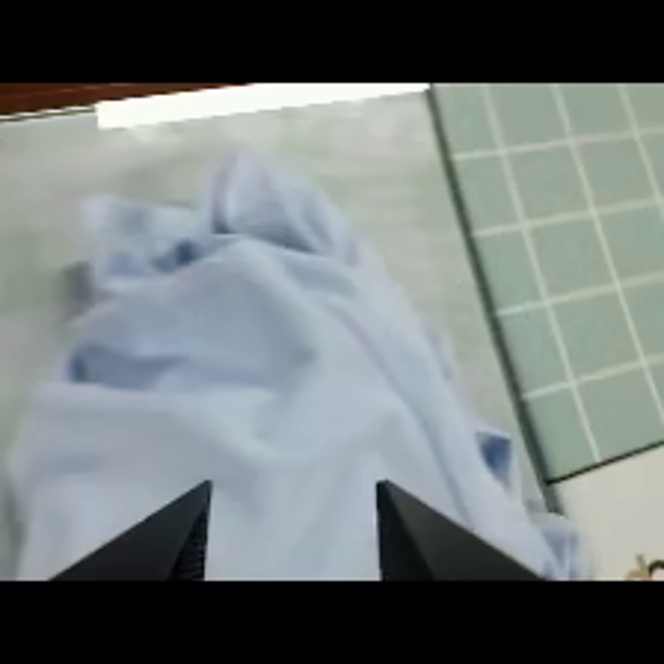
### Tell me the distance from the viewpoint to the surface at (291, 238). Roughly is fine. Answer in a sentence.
The range from the camera to the surface at (291, 238) is 40 centimeters.

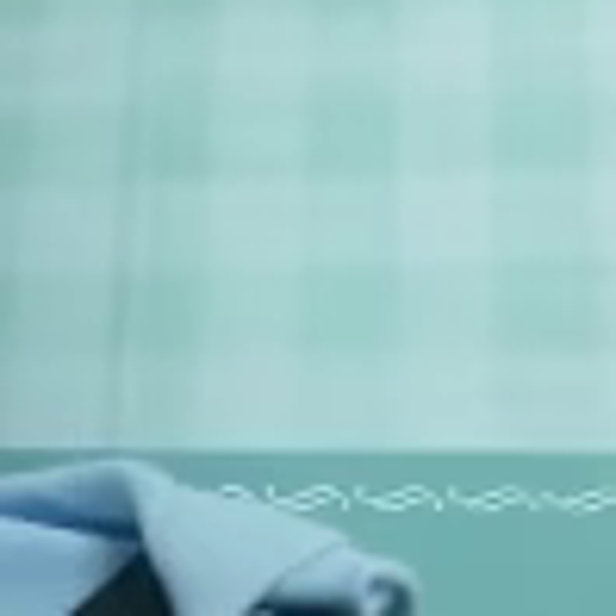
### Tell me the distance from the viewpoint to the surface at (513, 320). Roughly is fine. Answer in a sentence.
The range from the camera to the surface at (513, 320) is 58 centimeters.

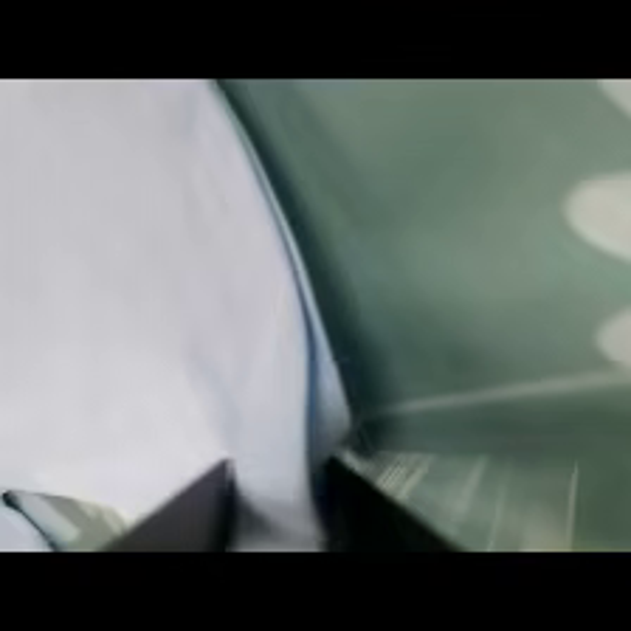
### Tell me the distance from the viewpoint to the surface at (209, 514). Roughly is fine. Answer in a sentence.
The range from the camera to the surface at (209, 514) is 15 centimeters.

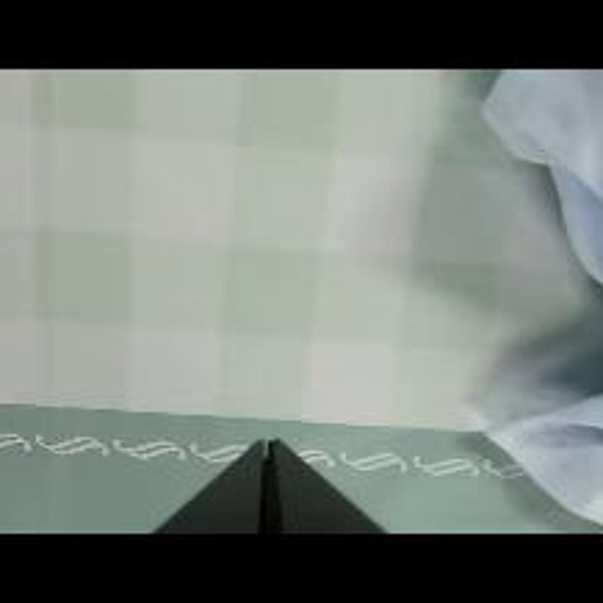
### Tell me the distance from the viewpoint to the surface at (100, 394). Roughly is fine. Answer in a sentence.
The range from the camera to the surface at (100, 394) is 30 centimeters.

